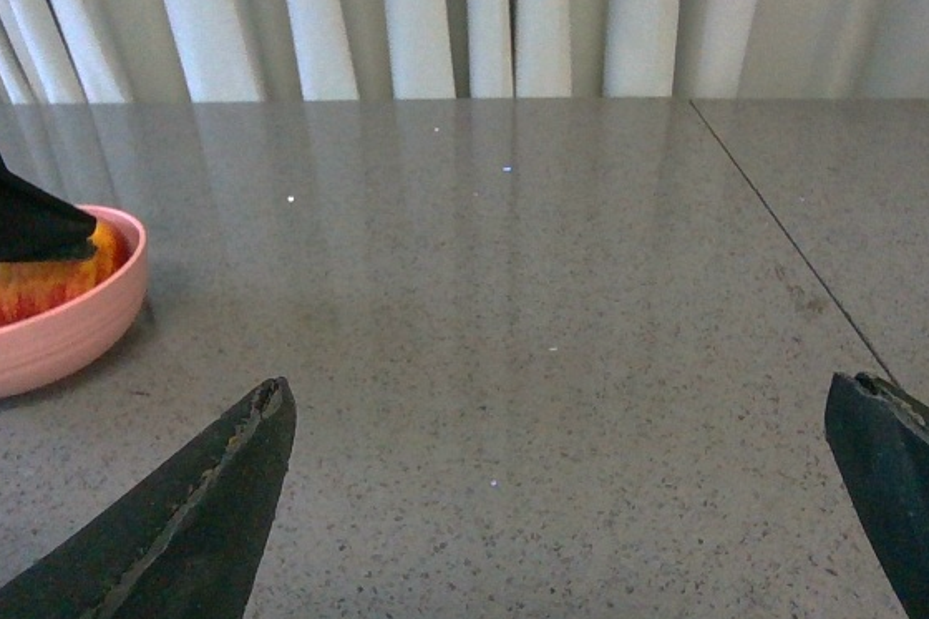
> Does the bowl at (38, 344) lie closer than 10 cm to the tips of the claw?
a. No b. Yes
a. No
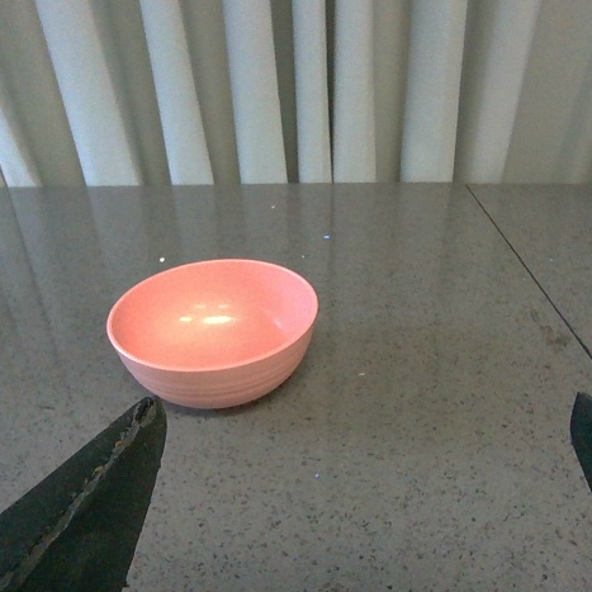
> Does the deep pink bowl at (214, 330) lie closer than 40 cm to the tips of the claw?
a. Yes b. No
a. Yes
